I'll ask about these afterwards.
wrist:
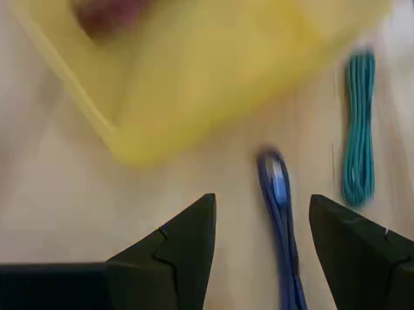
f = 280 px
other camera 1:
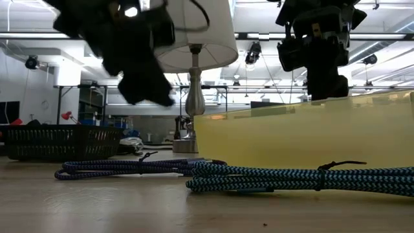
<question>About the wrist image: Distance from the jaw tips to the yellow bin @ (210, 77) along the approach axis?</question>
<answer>about 13.5 cm</answer>
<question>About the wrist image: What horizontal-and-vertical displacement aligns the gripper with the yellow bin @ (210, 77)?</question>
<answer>left by 3.3 cm, then up by 3.9 cm</answer>
